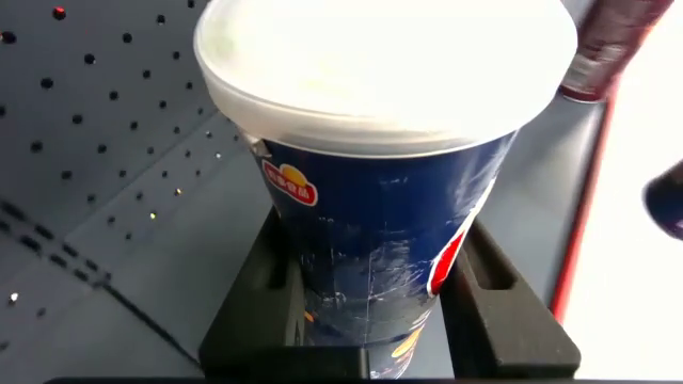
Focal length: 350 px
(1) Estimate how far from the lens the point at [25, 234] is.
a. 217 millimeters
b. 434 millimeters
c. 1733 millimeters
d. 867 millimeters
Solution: a. 217 millimeters
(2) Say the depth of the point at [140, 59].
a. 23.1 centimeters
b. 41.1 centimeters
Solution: a. 23.1 centimeters
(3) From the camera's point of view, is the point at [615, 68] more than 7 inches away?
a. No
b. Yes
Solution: b. Yes
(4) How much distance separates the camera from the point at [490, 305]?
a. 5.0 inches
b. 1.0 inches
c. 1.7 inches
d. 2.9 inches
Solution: d. 2.9 inches
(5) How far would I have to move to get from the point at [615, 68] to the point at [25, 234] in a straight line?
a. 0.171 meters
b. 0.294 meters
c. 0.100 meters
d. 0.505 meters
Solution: d. 0.505 meters
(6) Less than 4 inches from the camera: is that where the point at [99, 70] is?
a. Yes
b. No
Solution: b. No
